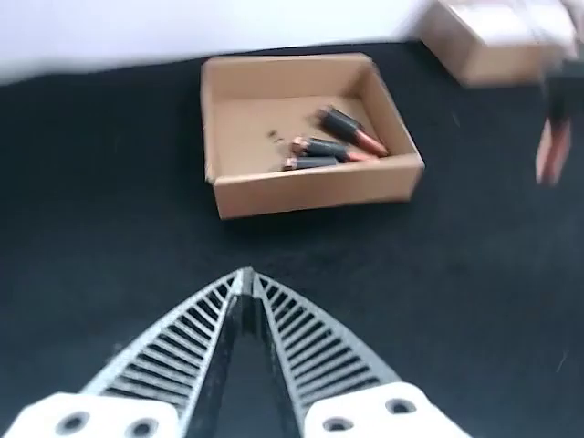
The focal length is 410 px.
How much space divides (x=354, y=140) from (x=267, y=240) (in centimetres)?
17.2

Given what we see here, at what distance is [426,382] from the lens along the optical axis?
0.277 m

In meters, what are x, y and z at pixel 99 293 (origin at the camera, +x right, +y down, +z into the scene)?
(-0.127, 0.056, 0.291)

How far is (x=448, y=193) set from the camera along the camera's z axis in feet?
1.344

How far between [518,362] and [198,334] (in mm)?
286

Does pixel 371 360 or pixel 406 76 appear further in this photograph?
pixel 406 76

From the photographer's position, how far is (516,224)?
0.398 meters

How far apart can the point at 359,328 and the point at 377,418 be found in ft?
0.754

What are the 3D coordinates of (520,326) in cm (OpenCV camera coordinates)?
(18.3, 8.7, 32.0)

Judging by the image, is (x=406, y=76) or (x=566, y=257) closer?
(x=566, y=257)

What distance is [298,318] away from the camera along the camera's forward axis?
0.333 ft

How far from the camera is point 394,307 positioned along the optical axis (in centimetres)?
31.2

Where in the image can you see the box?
(274,192)

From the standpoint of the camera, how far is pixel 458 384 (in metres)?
0.280

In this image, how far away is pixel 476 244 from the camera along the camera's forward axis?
372 mm

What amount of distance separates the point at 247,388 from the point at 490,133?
408mm

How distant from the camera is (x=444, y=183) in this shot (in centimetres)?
42.0

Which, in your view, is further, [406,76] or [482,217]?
[406,76]
